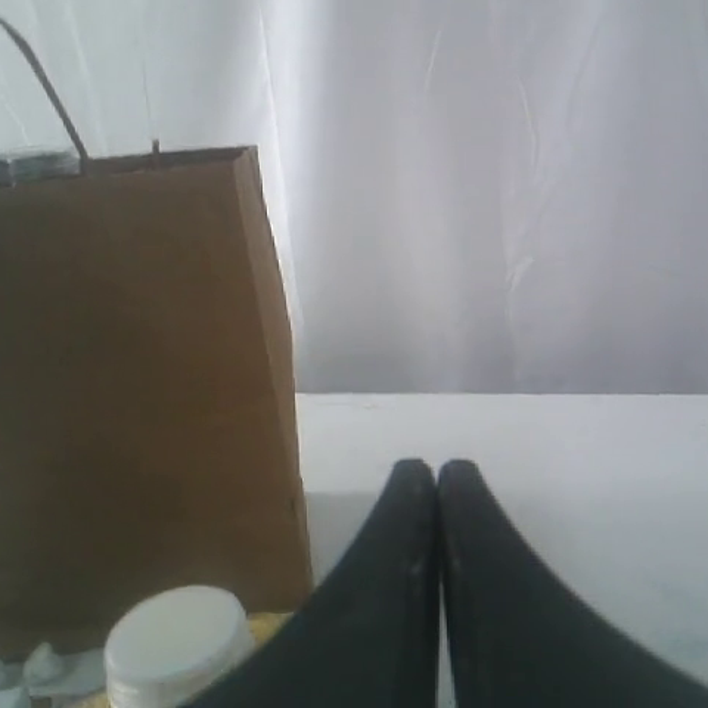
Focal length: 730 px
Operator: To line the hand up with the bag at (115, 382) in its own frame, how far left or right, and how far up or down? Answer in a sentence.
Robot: You'd move 16.3 centimetres left and 9.4 centimetres down.
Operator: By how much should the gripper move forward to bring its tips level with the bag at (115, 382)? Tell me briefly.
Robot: About 25.8 centimetres along the axis.
